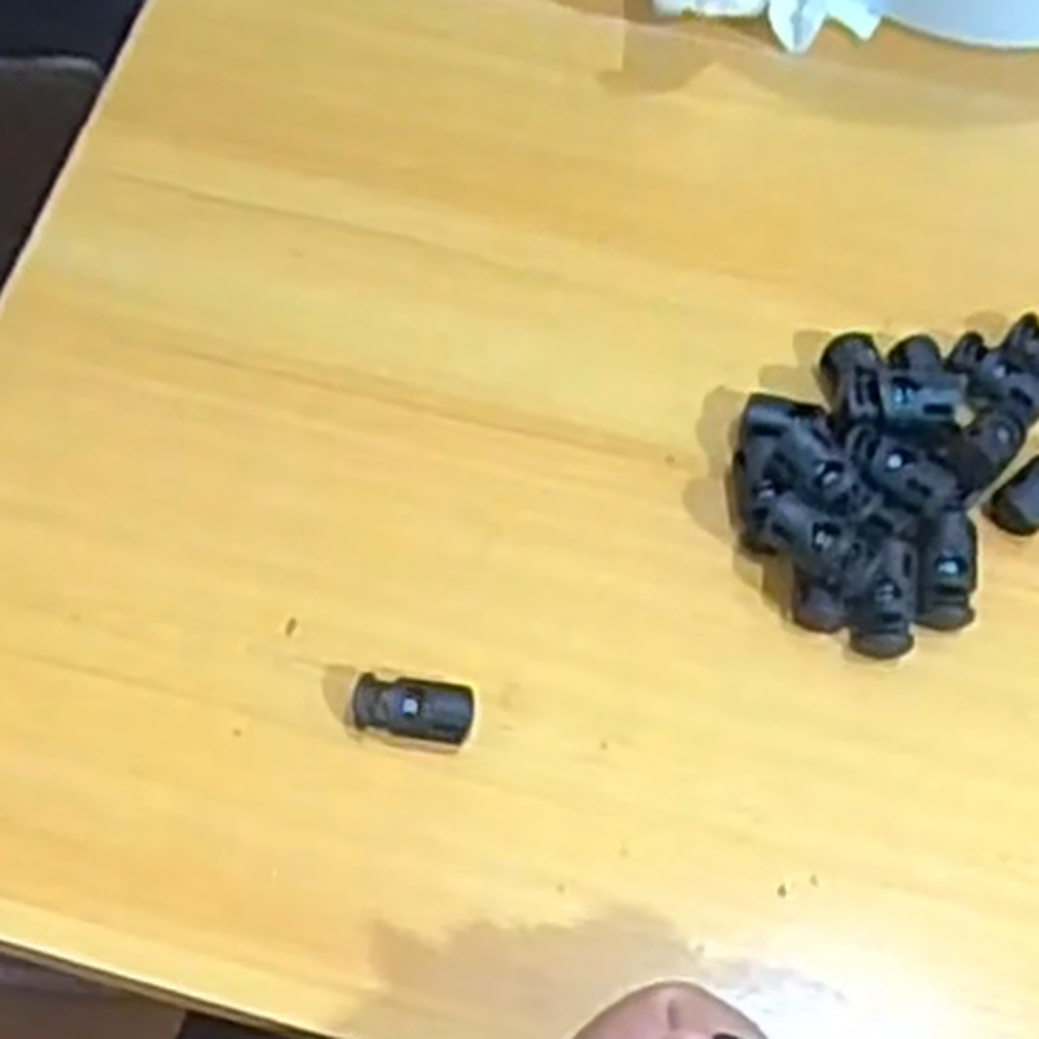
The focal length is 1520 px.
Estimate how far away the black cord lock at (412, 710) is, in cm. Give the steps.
Edges: (350, 699), (475, 718)
Real size ≈ 2.9 cm
Size in pixels = √((475 - 350)² + (718 - 699)²) = 126 px
Depth = focal length × real size / size in pixels = 1520 × 2.9 / 126 = 35.0 cm
